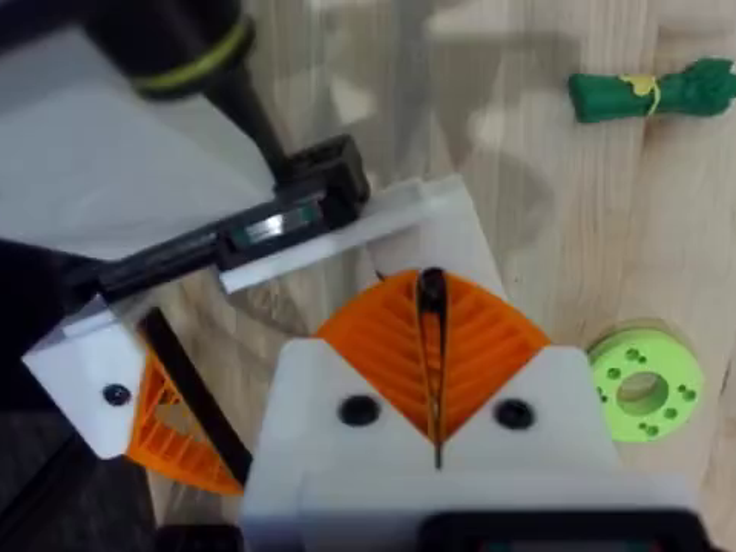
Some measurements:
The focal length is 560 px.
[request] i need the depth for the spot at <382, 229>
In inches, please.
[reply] roughly 7.2 inches
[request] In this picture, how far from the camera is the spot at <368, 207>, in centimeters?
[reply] roughly 18.5 centimeters
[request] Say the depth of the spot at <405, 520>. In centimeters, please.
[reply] roughly 10.2 centimeters
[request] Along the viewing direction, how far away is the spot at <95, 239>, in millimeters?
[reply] roughly 157 millimeters
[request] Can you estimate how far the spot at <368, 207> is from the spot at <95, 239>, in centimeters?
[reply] roughly 7.9 centimeters
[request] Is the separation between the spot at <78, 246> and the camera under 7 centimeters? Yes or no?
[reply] no
